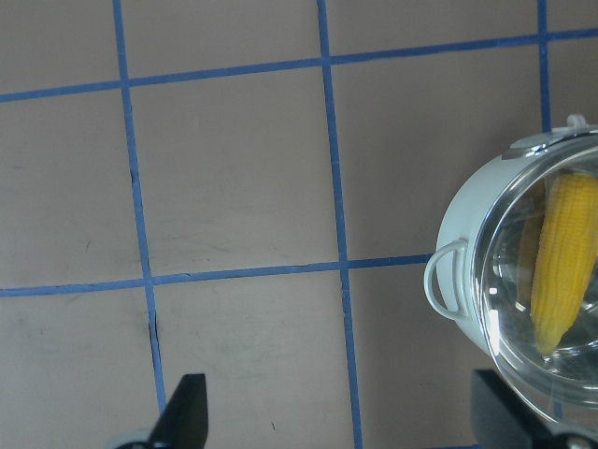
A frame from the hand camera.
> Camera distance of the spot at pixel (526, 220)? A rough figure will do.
Approx. 45 cm.
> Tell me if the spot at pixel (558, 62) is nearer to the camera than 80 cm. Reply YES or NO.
YES.
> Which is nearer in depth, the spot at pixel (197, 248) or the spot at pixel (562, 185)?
The spot at pixel (562, 185).
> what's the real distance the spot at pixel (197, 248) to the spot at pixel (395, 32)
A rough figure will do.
Approx. 34 cm.
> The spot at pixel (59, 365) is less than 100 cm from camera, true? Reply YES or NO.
YES.
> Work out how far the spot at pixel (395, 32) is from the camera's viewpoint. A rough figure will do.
Approx. 49 cm.
